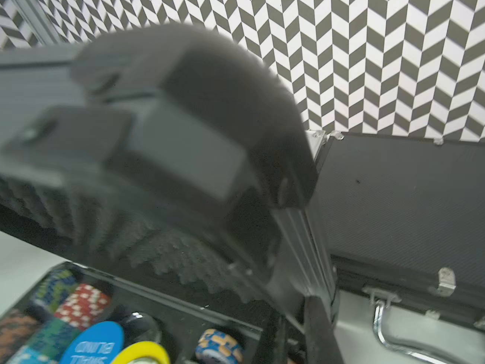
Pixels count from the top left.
How far is the medium black case at [465, 214] beyond where the jaws currently end, along the gripper axis?
1. 0.152 metres
2. 0.380 metres
3. 0.096 metres
4. 0.241 metres
1
Could you tell me how far to the left or right the medium black case at [465, 214] is from the fingers?
1. 0.207 metres to the left
2. 0.207 metres to the right
2
